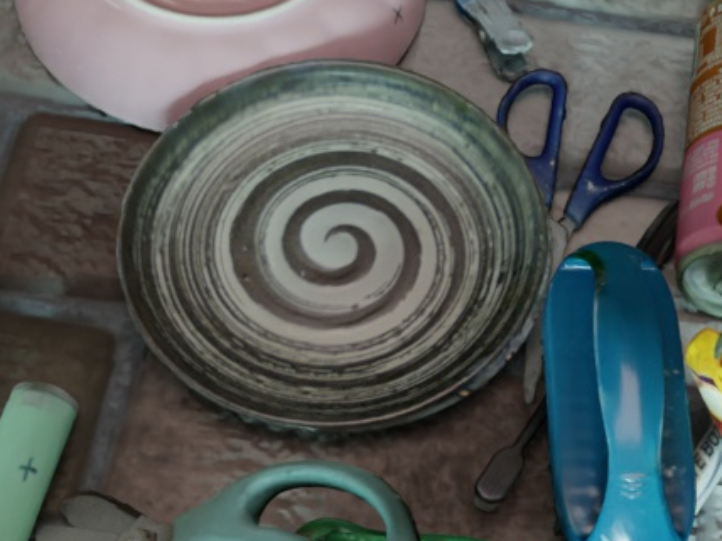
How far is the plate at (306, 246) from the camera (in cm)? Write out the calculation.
Edges: (116, 246), (551, 246)
Actual size parallel to the image plane ≈ 18.3 cm
Size in pixels = 551 − 116 = 435 px
Focal length ≈ 1550 px
Distance = focal length × actual size / size in pixels = 1550 × 18.3 / 435 = 65.2 cm
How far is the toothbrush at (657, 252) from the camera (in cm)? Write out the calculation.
Edges: (677, 212), (477, 508)
Actual size parallel to the image plane ≈ 15.1 cm
Size in pixels = √((677 − 477)² + (508 − 212)²) = 357 px
Distance = focal length × actual size / size in pixels = 1550 × 15.1 / 357 = 65.6 cm
